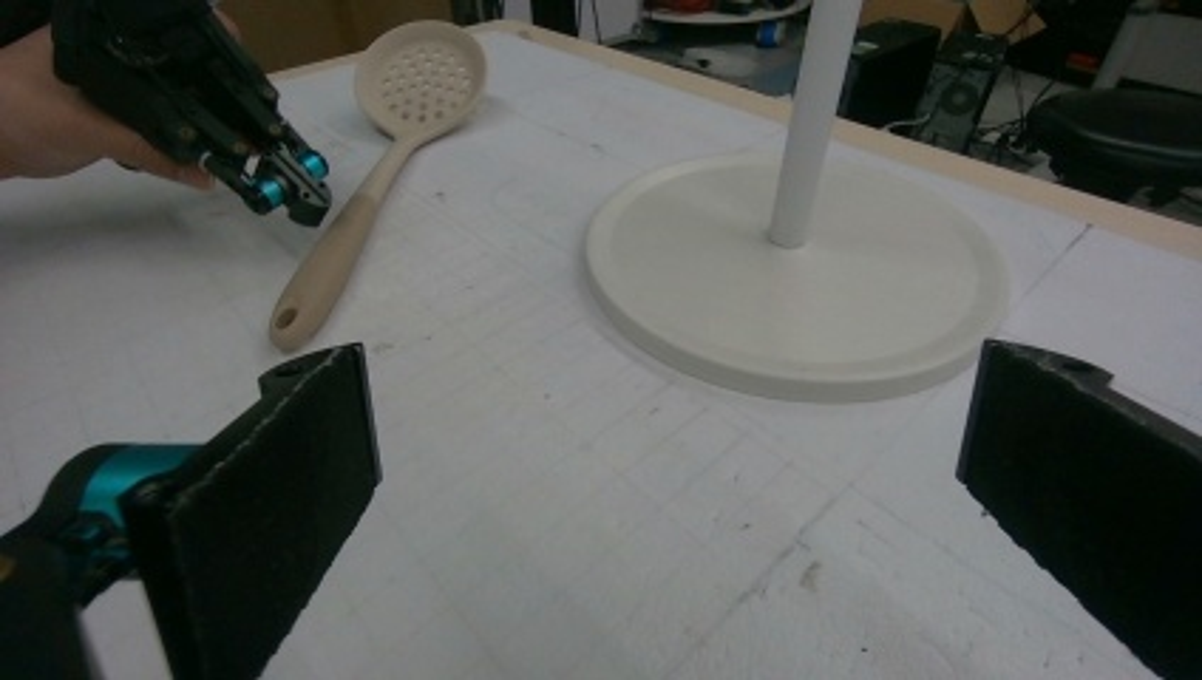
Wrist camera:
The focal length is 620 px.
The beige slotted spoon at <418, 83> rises 52 millimetres from the table.
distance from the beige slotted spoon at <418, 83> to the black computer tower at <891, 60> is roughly 1540 millimetres
